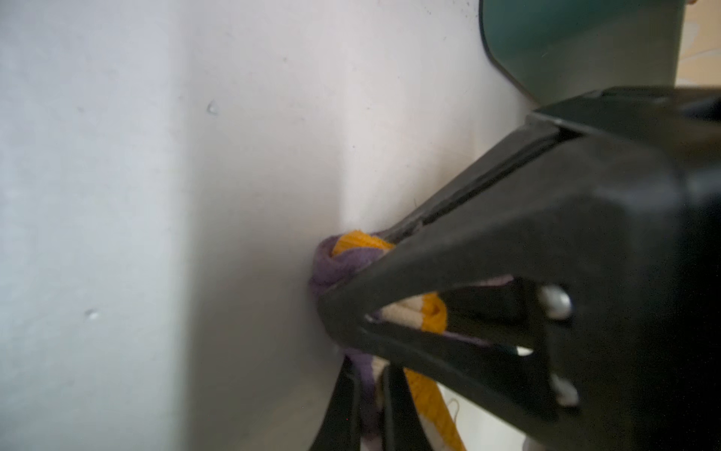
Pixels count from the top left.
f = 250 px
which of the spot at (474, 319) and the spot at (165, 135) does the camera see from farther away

The spot at (474, 319).

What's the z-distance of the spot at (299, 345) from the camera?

~92 mm.

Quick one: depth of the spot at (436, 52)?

~131 mm.

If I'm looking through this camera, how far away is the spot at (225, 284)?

~74 mm.

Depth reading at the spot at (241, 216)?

~75 mm.

